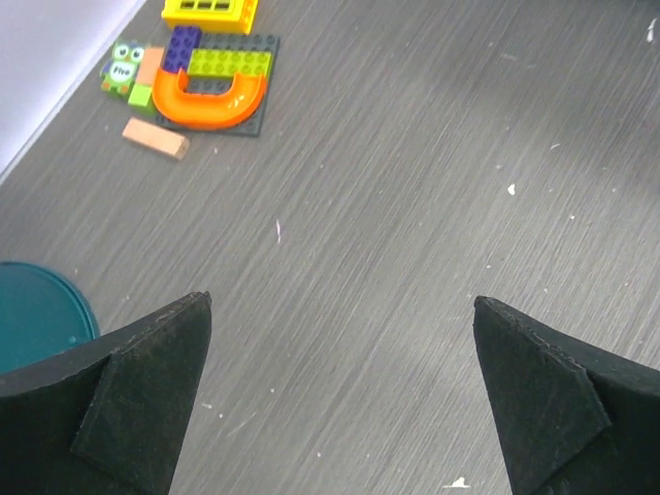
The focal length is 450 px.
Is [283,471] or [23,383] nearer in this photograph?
[23,383]

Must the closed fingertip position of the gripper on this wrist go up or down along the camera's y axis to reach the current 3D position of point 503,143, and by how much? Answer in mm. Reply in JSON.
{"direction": "up", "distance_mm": 125}

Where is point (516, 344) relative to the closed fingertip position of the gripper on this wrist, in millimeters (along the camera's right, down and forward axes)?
(43, 6, -40)

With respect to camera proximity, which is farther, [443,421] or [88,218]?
[88,218]

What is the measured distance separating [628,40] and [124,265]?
59.0 centimetres

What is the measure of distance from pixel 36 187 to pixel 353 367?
0.43 m

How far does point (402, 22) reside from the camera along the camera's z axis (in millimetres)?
508

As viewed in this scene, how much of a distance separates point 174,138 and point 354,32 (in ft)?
0.78

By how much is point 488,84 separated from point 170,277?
39.7cm

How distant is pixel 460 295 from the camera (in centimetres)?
42.2

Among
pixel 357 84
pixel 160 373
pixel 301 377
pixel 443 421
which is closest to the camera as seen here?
pixel 160 373

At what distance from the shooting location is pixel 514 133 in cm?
45.3

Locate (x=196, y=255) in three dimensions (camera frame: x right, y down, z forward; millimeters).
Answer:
(-141, 8, 479)

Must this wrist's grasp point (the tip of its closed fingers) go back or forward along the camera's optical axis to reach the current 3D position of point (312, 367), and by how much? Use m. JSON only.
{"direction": "forward", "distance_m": 0.280}

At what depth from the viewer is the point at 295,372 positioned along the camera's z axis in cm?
43.1

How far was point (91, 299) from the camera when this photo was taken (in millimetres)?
487

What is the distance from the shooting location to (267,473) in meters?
0.41

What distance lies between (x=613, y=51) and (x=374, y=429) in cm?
45.8

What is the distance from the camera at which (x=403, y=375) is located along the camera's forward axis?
0.41 metres

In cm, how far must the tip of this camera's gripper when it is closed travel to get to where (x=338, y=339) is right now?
29.1

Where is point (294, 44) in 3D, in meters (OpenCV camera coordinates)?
(-0.041, -0.237, 0.524)

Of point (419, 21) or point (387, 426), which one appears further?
point (419, 21)

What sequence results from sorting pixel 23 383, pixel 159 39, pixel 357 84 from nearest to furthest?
1. pixel 23 383
2. pixel 357 84
3. pixel 159 39

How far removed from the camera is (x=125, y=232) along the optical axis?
0.50 metres

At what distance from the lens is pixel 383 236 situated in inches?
17.69

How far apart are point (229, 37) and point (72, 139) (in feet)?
0.73

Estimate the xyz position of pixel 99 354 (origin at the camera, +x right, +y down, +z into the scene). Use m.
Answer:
(-0.047, 0.022, 0.093)
